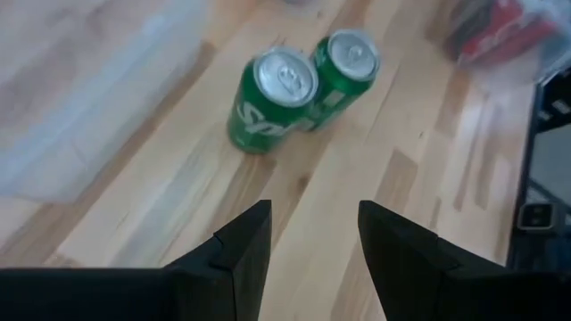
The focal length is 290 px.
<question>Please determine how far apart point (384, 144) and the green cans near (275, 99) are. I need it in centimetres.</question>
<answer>23.3</answer>
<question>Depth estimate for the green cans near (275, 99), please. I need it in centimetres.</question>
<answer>22.4</answer>
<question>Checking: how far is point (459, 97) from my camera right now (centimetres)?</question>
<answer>48.0</answer>
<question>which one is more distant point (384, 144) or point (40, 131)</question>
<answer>point (384, 144)</answer>
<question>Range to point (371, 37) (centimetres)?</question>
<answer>44.5</answer>
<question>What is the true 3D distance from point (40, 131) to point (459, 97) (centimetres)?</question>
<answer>56.7</answer>
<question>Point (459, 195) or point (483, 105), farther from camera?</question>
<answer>point (483, 105)</answer>
